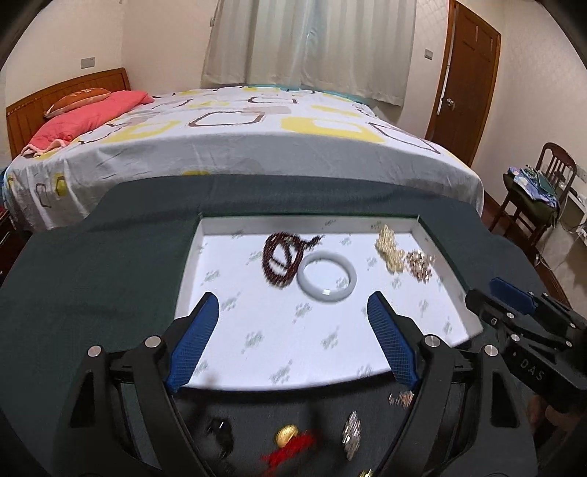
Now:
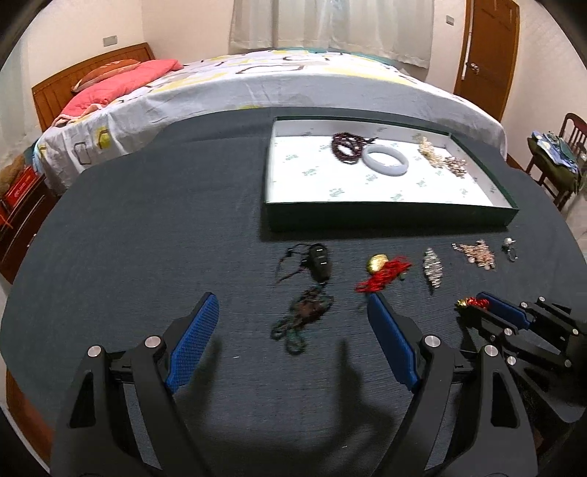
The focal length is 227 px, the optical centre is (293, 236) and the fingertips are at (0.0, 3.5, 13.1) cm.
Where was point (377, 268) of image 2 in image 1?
[285, 441]
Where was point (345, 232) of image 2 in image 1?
[255, 397]
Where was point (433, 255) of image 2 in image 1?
[356, 422]
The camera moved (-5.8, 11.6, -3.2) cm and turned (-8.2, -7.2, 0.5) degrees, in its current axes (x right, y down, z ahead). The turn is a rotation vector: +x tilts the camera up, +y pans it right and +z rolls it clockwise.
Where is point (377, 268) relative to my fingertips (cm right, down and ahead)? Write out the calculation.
Same point in image 1: (285, 441)
Lens distortion: too large to triangulate
Estimated depth ~ 17.4 cm
Right of the camera ~ 6.8 cm
Down from the camera ~ 2.6 cm
From the fingertips = (right, down, depth) - fingertips = (6.8, 2.6, 17.4) - (0.0, 3.5, 13.1) = (6.8, -0.9, 4.3) cm
Would the fingertips close on that exact spot? no
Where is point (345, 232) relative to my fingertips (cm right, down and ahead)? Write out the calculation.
Same point in image 1: (255, 397)
Lens distortion: too large to triangulate
Estimated depth ~ 20.6 cm
Right of the camera = (x - centre x) * depth / focal length = (345 - 293) * 20.6 / 227 = 4.7 cm
Down from the camera = (y - centre y) * depth / focal length = (232 - 236) * 20.6 / 227 = -0.4 cm
From the fingertips = (right, down, depth) - fingertips = (4.7, -0.4, 20.6) - (0.0, 3.5, 13.1) = (4.7, -3.9, 7.5) cm
Would the fingertips close on that exact spot? no
